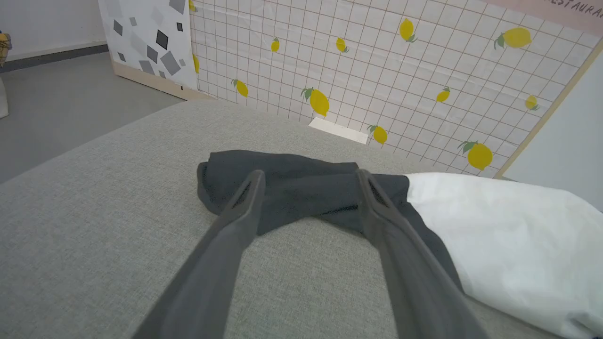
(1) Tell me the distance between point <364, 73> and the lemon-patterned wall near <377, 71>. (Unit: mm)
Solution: Approx. 44 mm
